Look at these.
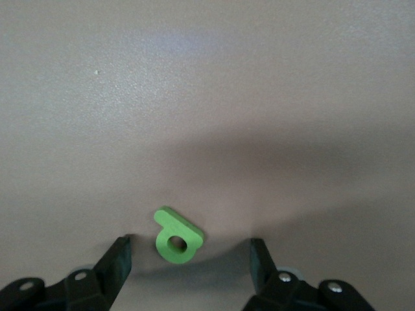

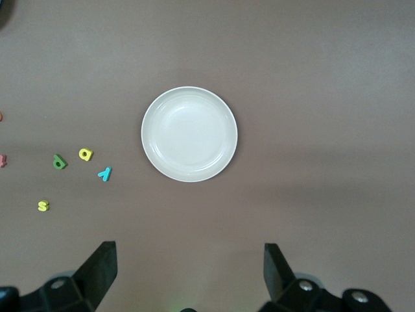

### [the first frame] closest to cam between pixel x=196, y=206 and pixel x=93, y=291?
Pixel x=93, y=291

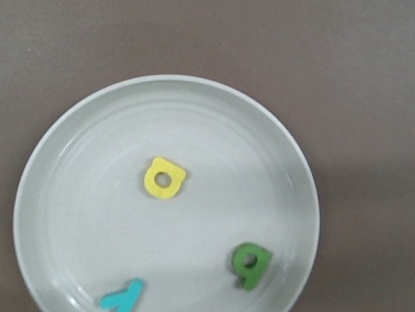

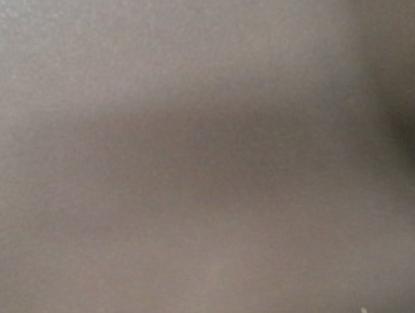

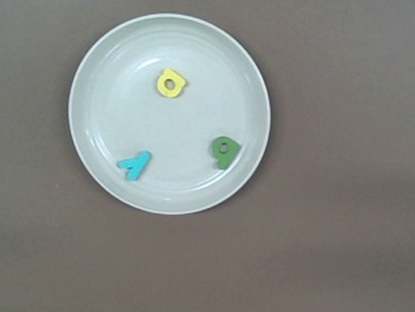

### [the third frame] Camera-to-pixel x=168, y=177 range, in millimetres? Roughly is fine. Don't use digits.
Two hundred ninety-five millimetres

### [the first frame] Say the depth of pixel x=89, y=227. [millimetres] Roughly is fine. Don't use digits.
One hundred fifty-four millimetres

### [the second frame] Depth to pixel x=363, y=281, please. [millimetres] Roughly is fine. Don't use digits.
Six hundred five millimetres

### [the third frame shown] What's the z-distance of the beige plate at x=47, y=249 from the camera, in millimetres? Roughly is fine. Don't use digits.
Two hundred eighty-three millimetres

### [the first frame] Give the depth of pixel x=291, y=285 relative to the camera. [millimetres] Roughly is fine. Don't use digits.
One hundred four millimetres

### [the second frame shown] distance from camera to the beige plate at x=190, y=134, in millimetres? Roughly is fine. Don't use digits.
Five hundred thirty-seven millimetres

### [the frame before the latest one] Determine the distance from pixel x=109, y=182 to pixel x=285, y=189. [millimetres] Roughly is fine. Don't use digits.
Forty-two millimetres

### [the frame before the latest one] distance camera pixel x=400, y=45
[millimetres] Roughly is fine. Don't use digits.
One hundred thirty-five millimetres

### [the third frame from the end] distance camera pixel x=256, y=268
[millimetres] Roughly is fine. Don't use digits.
Three hundred three millimetres

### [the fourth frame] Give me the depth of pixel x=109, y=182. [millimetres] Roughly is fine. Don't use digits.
One hundred thirty-seven millimetres

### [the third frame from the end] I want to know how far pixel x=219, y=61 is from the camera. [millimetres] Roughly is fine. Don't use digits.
Two hundred ninety-seven millimetres

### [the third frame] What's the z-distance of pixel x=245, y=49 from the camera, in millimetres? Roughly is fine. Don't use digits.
Two hundred ninety-seven millimetres

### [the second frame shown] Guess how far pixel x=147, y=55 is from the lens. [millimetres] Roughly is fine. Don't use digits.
Five hundred seven millimetres

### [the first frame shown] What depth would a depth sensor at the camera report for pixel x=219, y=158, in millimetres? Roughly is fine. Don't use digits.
One hundred forty-four millimetres

